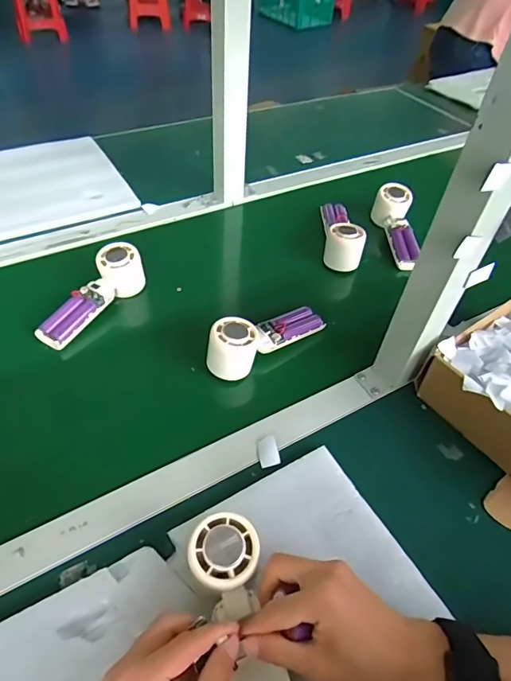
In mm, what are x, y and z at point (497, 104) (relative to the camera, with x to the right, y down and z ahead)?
(171, -167, 316)

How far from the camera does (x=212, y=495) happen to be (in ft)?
1.44

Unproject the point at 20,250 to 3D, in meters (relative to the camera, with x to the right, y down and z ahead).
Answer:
(-0.352, -0.135, 0.667)

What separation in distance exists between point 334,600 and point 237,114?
638mm

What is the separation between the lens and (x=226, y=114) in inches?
26.19

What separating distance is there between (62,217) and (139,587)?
1.911 ft

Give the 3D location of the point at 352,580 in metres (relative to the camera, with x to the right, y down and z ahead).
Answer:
(0.071, 0.176, 0.328)

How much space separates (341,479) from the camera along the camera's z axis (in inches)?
17.48

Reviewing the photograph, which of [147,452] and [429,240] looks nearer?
[429,240]

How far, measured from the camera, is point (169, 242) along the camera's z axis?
752 millimetres

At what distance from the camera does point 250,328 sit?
0.52 m

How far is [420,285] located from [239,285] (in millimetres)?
513

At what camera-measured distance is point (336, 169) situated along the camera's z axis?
0.87 meters

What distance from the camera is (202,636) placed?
0.30 metres

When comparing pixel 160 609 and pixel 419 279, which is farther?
pixel 419 279

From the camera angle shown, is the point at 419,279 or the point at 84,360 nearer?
the point at 419,279

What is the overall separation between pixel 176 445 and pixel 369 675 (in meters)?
0.41

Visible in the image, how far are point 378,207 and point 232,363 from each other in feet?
1.36

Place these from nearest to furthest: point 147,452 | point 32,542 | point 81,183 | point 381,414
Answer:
point 32,542 → point 381,414 → point 147,452 → point 81,183

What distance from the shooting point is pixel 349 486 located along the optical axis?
44.0 cm

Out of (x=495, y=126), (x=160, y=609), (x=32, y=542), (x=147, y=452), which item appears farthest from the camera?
(x=147, y=452)

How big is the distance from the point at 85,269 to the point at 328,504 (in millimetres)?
469

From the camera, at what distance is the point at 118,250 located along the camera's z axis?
23.45 inches
